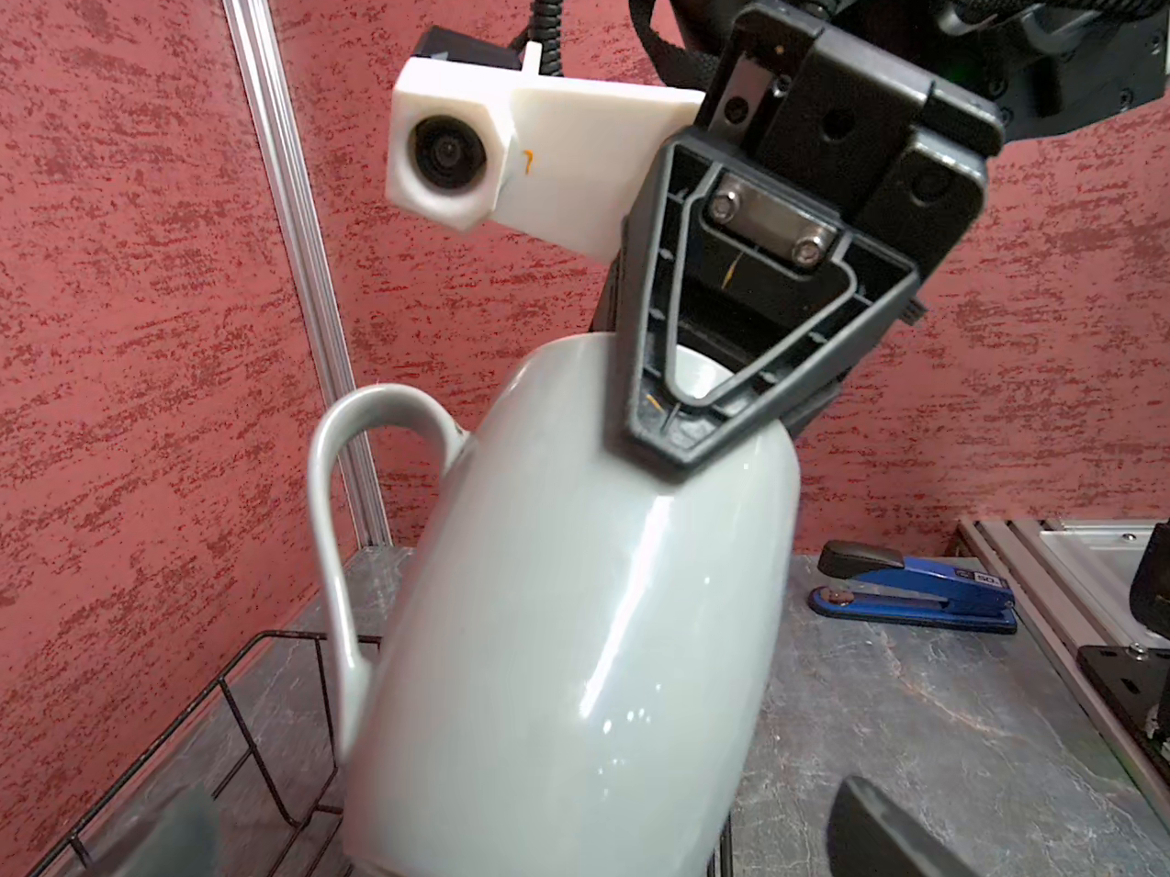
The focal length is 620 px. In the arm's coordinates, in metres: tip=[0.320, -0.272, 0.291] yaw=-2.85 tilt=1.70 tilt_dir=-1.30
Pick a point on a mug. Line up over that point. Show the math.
Mug: pixel (548, 715)
Where the gripper would land: (521, 810)
Error right in the image: about 0.006 m
Error up in the image: about 0.003 m
Image right, in the arm's axes = (cos(yaw), sin(yaw)) = (cos(-2.85), sin(-2.85)) = (-0.958, -0.287)
Image up, in the arm's axes = (-sin(yaw), cos(yaw)) = (0.287, -0.958)
Move = error right * image right + error up * image up = 0.006 * (-0.958, -0.287) + 0.003 * (0.287, -0.958) = (-0.005, -0.005) m
Target = tip + move = (0.320, -0.272) + (-0.005, -0.005) = (0.315, -0.277) m
Length of the move = sqrt((-0.005)^2 + (-0.005)^2) = 0.007 m
Lined up to begin with (within 0.02 m)? 0.007 < 0.02, so yes
